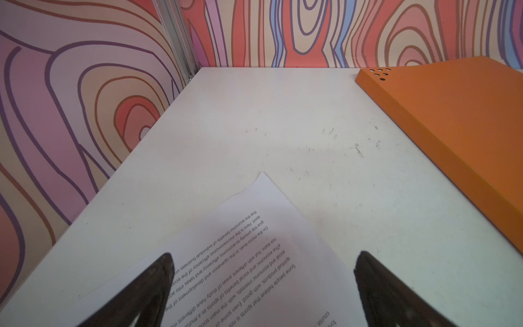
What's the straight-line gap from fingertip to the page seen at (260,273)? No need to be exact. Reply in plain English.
About 0.07 m straight-line.
